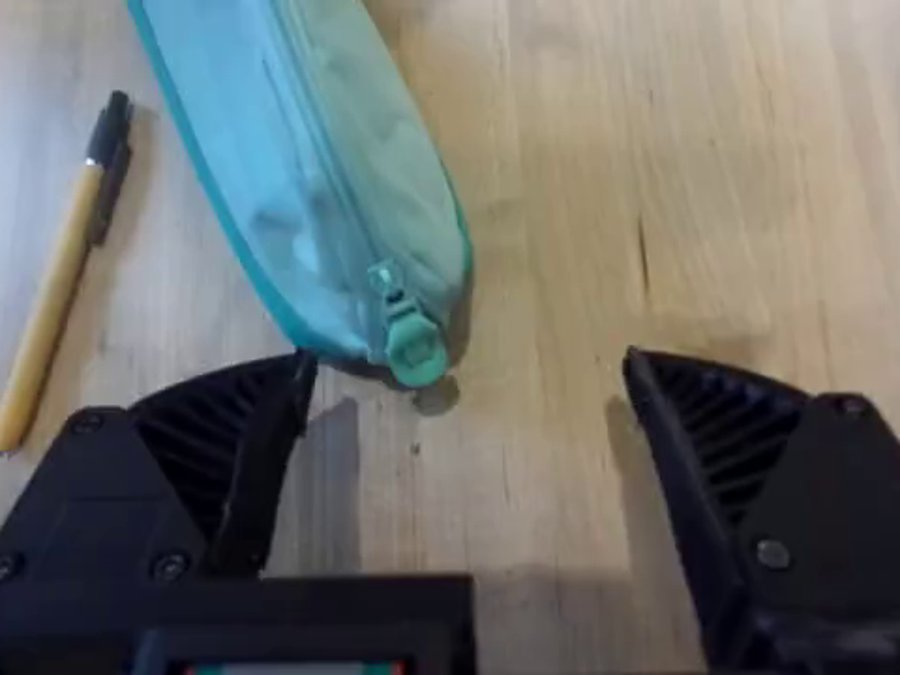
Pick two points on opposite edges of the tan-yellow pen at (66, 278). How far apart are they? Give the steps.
True size ~ 14.8 cm
Edges: (6, 452), (128, 100)
Size in pixels = sqrt((128 - 6)**2 + (452 - 100)**2) = 373 px
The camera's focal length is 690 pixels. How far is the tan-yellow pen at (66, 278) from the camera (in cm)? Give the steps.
Distance from the camera = focal length * true size / size in pixels = 690 * 14.8 / 373 = 27.4 cm
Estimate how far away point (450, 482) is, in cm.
25.0
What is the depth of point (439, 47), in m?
0.297
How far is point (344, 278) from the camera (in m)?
0.211
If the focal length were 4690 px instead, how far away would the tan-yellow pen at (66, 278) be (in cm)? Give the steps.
Distance from the camera = focal length * true size / size in pixels = 4690 * 14.8 / 373 = 186.1 cm
